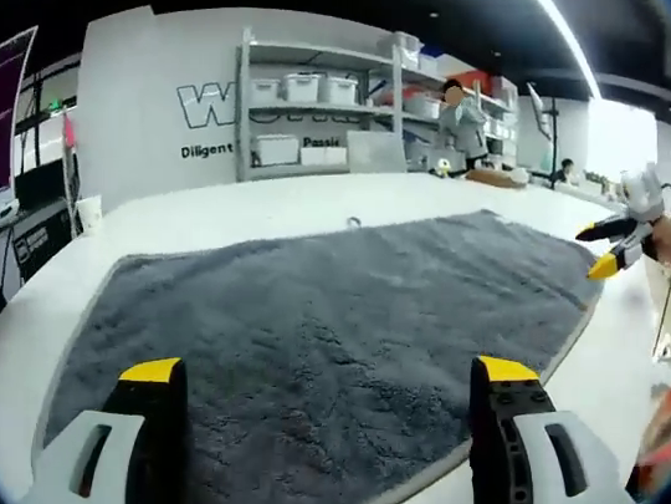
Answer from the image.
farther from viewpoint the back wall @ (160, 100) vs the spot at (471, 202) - The back wall @ (160, 100).
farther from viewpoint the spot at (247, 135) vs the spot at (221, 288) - The spot at (247, 135).
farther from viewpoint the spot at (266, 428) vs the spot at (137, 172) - The spot at (137, 172).
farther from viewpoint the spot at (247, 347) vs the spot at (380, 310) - The spot at (380, 310).
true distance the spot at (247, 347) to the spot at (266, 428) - 6.7 cm.
